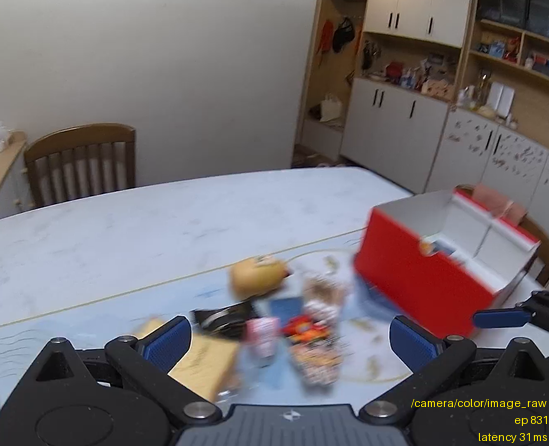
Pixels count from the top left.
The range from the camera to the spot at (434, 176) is 213.1 cm.
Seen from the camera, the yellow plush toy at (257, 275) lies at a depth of 36.6 cm.
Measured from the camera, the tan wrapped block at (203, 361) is 24.8 cm away.
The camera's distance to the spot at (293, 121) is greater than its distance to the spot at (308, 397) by 127.6 cm.
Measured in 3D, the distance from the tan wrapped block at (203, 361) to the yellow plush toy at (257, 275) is 13.9 cm.
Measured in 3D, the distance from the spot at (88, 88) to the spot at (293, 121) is 100.5 cm.
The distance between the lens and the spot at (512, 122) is 171.3 cm.
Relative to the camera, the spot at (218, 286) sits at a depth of 39.8 cm.
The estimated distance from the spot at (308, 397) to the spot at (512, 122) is 243.7 cm.
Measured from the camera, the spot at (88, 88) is 93.4 cm away.
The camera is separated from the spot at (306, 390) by 27.7 cm.
